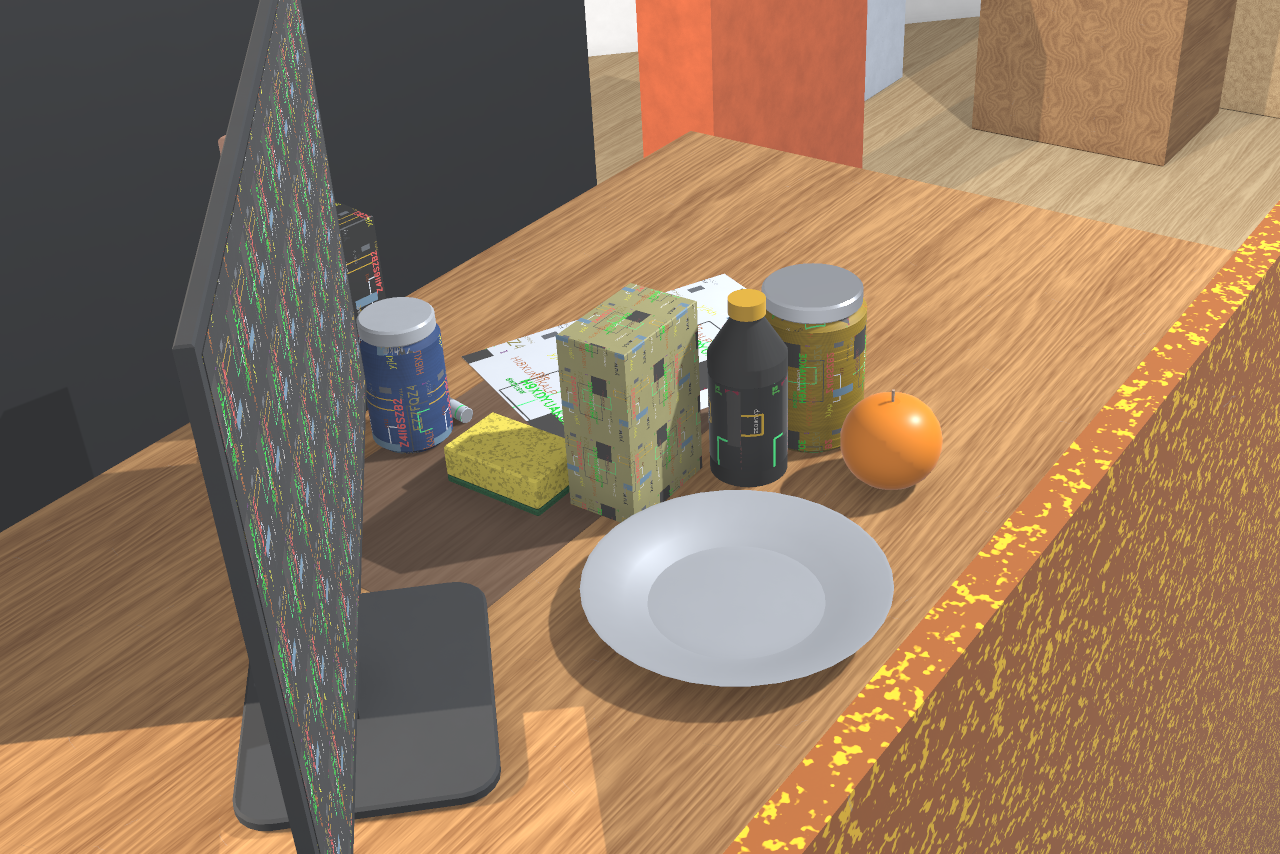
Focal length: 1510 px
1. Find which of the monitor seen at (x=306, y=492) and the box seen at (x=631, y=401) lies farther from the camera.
box
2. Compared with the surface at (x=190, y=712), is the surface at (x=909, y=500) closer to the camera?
nope
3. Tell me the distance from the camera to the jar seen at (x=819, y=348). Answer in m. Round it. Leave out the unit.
1.21
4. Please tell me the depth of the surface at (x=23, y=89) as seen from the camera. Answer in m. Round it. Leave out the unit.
1.32
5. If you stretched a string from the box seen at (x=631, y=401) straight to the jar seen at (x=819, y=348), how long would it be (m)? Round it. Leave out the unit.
0.17
